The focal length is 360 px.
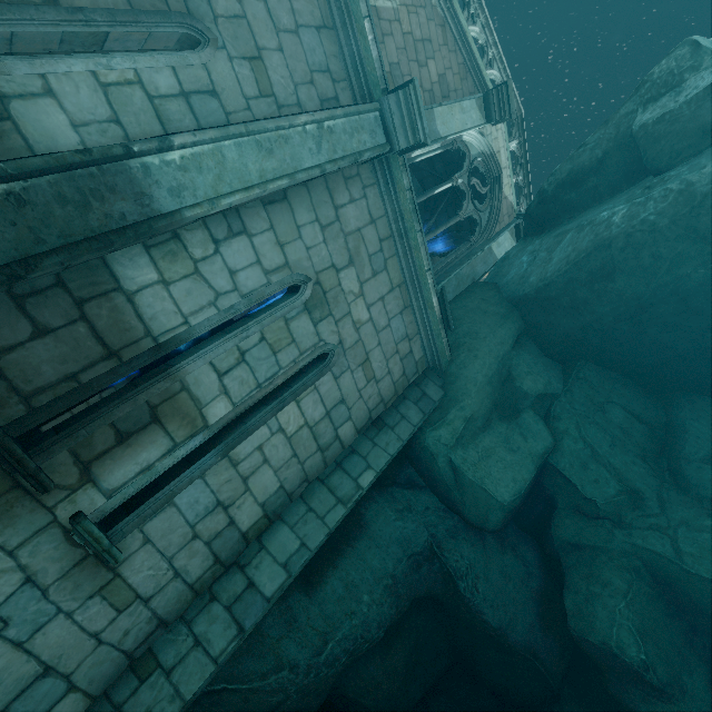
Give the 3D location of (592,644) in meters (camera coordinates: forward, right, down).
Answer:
(4.91, 3.26, 3.98)

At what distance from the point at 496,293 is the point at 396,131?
4.65 metres

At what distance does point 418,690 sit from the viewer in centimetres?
633

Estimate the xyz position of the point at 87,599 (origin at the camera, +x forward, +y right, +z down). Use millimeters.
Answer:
(3012, -2273, 2056)

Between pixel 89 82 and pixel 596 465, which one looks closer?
pixel 89 82

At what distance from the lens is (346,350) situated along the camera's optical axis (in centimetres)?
494

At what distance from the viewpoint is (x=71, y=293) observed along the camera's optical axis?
276 cm

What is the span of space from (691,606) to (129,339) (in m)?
7.70

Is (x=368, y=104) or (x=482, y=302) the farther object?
(x=482, y=302)

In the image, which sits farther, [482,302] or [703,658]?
[482,302]

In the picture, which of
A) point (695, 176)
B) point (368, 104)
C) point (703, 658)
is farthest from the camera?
point (703, 658)

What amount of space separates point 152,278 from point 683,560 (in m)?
7.26

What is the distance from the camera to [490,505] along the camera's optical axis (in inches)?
202

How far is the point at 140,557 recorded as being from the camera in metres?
3.27

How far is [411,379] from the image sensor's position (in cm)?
606

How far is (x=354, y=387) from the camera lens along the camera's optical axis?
509cm

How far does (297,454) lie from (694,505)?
227 inches

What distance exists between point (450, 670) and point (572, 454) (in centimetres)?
526

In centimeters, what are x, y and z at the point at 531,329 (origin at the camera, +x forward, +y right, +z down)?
(703, 346, -52)

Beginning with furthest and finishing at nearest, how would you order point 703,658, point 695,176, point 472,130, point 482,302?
1. point 472,130
2. point 482,302
3. point 703,658
4. point 695,176

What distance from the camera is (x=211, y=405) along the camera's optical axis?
3.63m

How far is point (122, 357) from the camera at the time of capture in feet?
9.98

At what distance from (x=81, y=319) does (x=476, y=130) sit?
9.20 m
